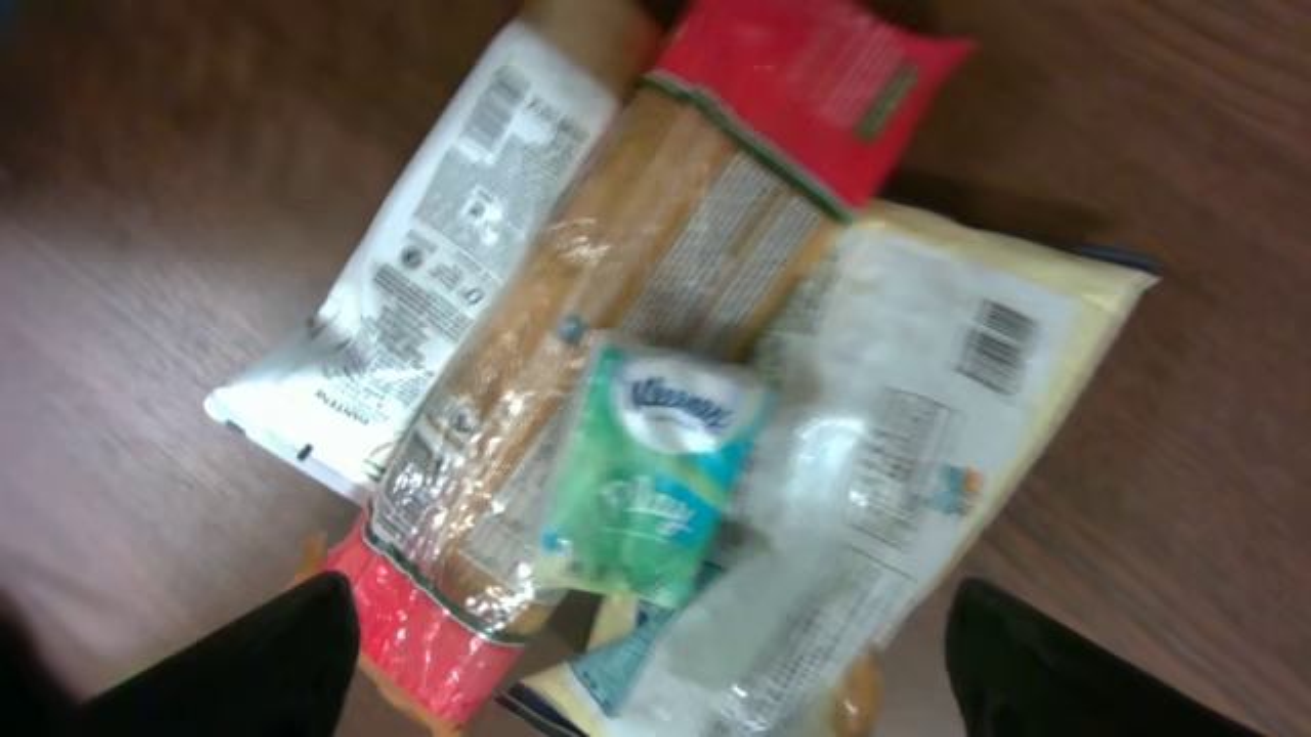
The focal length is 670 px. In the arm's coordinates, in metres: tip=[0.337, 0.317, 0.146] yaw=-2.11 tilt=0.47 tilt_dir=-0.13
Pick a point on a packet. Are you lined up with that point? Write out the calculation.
Packet: pixel (670, 410)
Where the gripper would land: (718, 489)
Gap right in the image ≈ -0.012 m
Gap up in the image ≈ 0.023 m
Image right, in the arm's axes = (cos(yaw), sin(yaw)) = (cos(-2.11), sin(-2.11)) = (-0.513, -0.858)
Image up, in the arm's axes = (-sin(yaw), cos(yaw)) = (0.858, -0.513)
Move = gap right * image right + gap up * image up = -0.012 * (-0.513, -0.858) + 0.023 * (0.858, -0.513) = (0.026, -0.002) m
Target = tip + move = (0.337, 0.317) + (0.026, -0.002) = (0.363, 0.315) m
Length of the move = sqrt(0.026^2 + (-0.002)^2) = 0.026 m
Lined up (within 0.02 m)? 0.026 >= 0.02, so no
